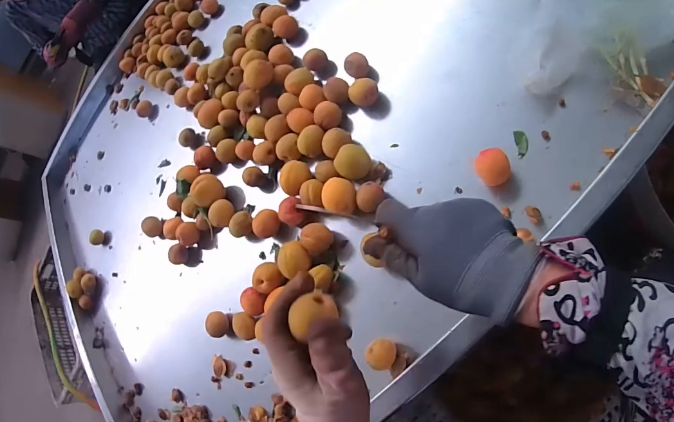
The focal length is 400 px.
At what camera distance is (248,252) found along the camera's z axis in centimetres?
55.1

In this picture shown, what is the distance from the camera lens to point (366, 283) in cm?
45.5

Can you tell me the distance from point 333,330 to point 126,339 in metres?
0.60

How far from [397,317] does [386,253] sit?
170 mm

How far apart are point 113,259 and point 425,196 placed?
0.64 m

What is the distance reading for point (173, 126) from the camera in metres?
0.73

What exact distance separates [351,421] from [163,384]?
486mm

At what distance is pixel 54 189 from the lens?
0.95 meters

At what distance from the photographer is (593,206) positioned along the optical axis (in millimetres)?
312

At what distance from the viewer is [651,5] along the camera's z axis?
320mm

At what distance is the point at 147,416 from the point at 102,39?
3.670 feet

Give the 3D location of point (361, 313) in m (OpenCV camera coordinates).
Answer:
(0.029, 0.122, 0.457)

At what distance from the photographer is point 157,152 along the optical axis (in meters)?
0.73

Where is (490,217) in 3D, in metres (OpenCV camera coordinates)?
(0.110, 0.003, 0.271)

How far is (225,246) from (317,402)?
1.229 feet

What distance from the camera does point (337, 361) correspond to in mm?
243

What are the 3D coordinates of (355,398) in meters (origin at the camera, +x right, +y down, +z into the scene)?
(0.011, 0.129, 0.250)

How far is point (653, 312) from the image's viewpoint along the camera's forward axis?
188 mm
